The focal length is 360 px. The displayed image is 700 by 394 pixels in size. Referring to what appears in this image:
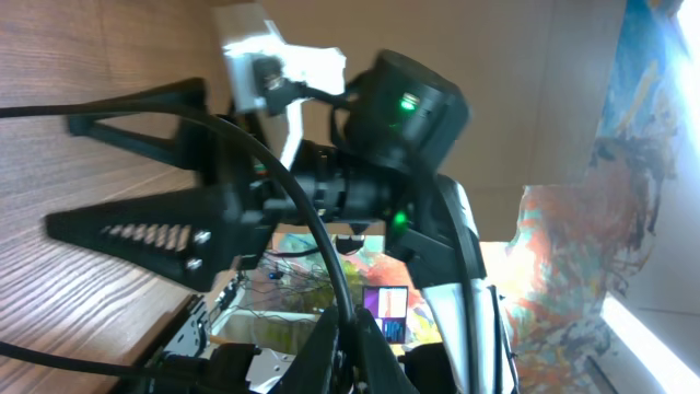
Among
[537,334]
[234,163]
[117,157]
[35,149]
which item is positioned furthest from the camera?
[537,334]

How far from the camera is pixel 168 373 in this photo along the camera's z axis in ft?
1.501

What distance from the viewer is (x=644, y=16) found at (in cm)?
189.1

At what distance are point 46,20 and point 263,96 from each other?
12.42 inches

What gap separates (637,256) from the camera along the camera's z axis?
2.508 meters

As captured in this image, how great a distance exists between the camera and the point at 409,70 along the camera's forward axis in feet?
0.702

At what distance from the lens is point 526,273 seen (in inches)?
106.61

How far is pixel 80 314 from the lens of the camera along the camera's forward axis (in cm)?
38.1

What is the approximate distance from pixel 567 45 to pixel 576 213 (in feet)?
6.896

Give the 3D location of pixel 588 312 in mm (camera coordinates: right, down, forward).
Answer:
(1876, 901, 2766)

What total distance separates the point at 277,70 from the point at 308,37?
0.716 m

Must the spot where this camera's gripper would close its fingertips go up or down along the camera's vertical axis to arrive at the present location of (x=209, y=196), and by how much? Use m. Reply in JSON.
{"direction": "up", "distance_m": 0.034}

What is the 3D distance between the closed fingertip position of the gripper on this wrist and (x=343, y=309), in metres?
0.011

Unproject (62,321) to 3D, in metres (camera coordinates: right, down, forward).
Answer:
(-0.296, 0.126, 0.360)

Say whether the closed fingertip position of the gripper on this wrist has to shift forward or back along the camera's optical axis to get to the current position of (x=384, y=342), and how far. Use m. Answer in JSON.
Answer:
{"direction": "back", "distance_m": 0.024}

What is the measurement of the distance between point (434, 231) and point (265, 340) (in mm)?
2801

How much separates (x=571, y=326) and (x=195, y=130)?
339.8 cm

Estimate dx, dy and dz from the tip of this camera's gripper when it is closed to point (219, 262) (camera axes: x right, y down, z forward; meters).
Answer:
(-0.067, -0.001, 0.088)

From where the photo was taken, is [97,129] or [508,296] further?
[508,296]

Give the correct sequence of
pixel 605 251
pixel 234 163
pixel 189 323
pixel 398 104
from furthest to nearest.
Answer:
pixel 605 251
pixel 189 323
pixel 398 104
pixel 234 163

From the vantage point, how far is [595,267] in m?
2.615

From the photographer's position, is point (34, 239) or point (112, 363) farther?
point (112, 363)

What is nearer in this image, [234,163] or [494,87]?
[234,163]

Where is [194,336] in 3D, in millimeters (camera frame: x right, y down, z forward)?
(-256, 226, 575)

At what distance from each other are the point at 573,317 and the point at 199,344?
10.154ft

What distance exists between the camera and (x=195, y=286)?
0.618 ft

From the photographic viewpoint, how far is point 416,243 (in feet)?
0.817
